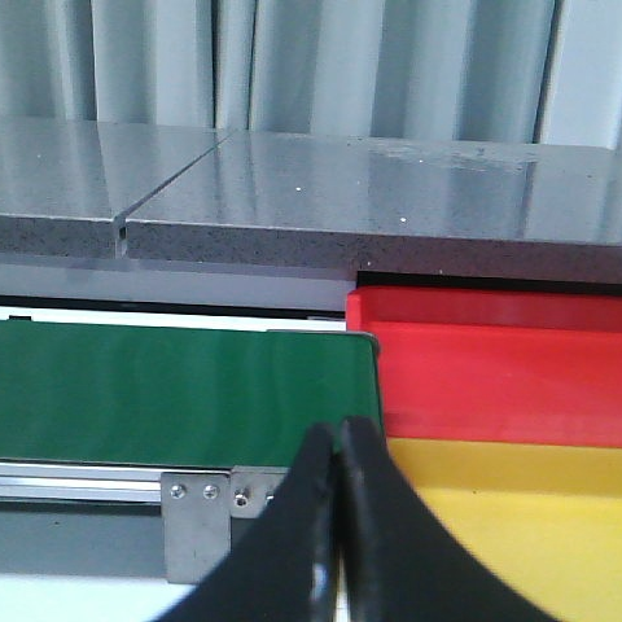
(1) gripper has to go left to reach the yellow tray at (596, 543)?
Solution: no
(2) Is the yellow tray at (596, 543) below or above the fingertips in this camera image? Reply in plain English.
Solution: The yellow tray at (596, 543) appears below the fingertips in the camera image.
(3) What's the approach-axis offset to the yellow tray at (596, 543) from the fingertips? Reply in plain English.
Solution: Ignoring sideways offset, the yellow tray at (596, 543) is ahead of the fingertips along the tool axis by 19.2 centimetres.
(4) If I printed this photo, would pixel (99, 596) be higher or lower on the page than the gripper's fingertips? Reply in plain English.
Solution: Pixel (99, 596) is lower in the photo.
